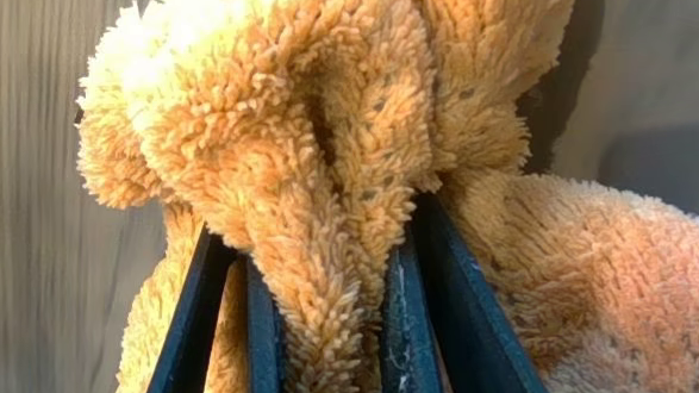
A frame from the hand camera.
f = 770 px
Need the closer of the spot at pixel (x=548, y=220) and the spot at pixel (x=19, y=270) to the camera.
Between the spot at pixel (x=548, y=220) and the spot at pixel (x=19, y=270), the one more in the foreground is the spot at pixel (x=548, y=220).

Taking depth into account, what's the distance between the spot at pixel (x=79, y=299) and the spot at pixel (x=235, y=170) in cm? Roughly is fine.
distance from the spot at pixel (x=79, y=299) to the spot at pixel (x=235, y=170) is roughly 19 centimeters

Tell me how much more distant the spot at pixel (x=79, y=299) is than the spot at pixel (x=601, y=198). (Unit: cm) Roughly is fine.
The spot at pixel (x=79, y=299) is more remote from the camera than the spot at pixel (x=601, y=198) by 14 centimeters.

Give the depth of the spot at pixel (x=453, y=18) relative to the camera. (Unit: cm) Roughly is fine.
The distance from the camera to the spot at pixel (x=453, y=18) is 10 centimeters.

What is the distance between the camera and the spot at pixel (x=305, y=85) in cm? Roughly is fine.
In camera coordinates, the spot at pixel (x=305, y=85) has a depth of 9 centimeters.

